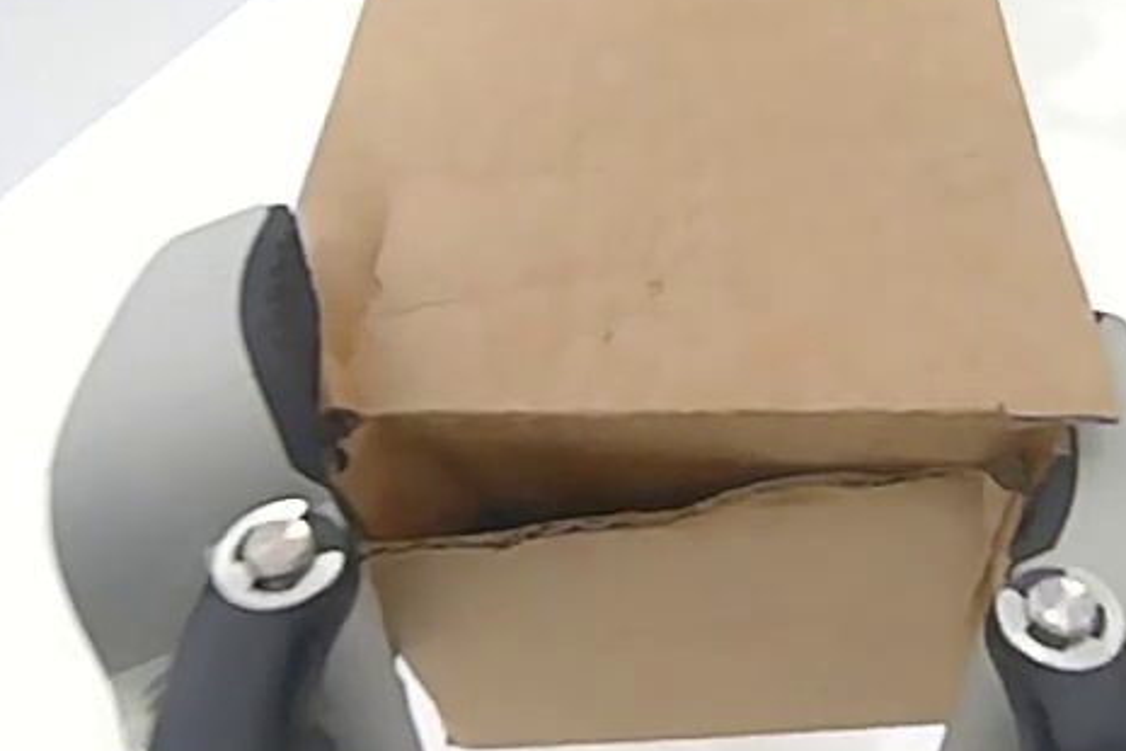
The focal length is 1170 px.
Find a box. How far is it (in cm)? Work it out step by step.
Location: (717, 342)
Endpoints: (325, 356), (1090, 318)
Apparent size = sqrt((1090 - 325)**2 + (356 - 318)**2) = 766 px
True size ~ 7.2 cm
Distance = focal length * true size / apparent size = 1170 * 7.2 / 766 = 11.0 cm
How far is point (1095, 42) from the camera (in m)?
0.457
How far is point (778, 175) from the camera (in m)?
0.123
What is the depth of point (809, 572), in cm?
12.1
